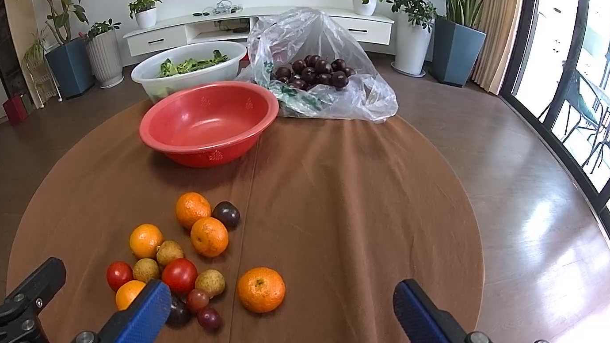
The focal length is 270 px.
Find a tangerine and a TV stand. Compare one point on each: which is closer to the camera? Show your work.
Tangerine: pixel (261, 287), depth ≈ 20.7 cm
TV stand: pixel (185, 30), depth ≈ 163.0 cm
Comparison: 20.7 < 163.0
Answer: tangerine
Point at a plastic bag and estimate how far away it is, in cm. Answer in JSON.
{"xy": [281, 40], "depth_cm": 41.5}
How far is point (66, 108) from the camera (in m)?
1.729
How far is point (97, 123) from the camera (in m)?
1.456
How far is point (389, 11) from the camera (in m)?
1.619
